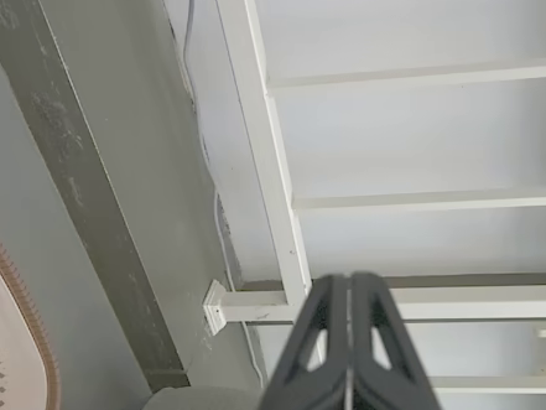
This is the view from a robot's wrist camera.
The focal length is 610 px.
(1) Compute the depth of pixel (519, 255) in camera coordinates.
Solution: 1134 mm
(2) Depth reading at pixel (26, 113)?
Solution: 755 mm
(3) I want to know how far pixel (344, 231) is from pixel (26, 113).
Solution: 637 mm
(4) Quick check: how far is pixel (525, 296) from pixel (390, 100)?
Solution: 407 mm
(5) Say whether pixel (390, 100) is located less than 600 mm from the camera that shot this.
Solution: no
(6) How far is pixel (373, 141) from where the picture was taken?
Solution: 1115 mm
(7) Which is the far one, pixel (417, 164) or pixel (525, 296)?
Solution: pixel (417, 164)
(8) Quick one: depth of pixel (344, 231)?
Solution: 1192 mm
